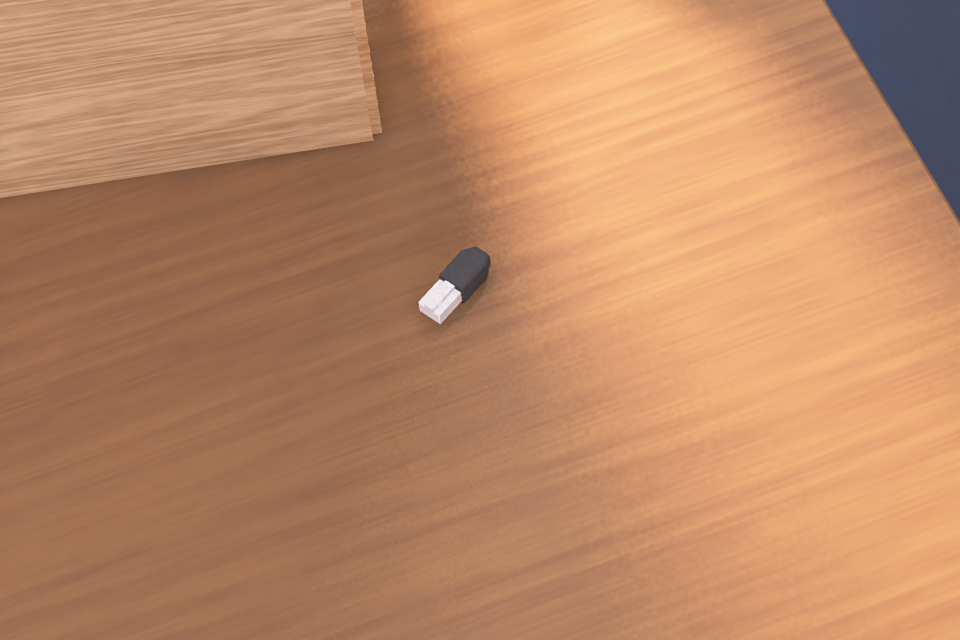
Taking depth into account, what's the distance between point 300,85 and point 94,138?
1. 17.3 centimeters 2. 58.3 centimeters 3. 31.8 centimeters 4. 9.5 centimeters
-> 4
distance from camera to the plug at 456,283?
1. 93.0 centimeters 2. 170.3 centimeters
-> 1
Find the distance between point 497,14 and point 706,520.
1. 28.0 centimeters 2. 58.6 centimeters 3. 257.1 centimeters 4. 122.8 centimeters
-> 1
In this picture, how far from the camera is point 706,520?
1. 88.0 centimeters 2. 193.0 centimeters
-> 1
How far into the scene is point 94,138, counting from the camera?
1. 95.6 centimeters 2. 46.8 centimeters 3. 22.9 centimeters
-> 1
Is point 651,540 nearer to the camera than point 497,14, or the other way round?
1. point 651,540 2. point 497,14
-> 1
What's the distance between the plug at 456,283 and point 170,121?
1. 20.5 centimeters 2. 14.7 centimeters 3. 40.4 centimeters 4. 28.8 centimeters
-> 2
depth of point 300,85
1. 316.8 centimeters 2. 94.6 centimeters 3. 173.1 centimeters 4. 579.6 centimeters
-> 2
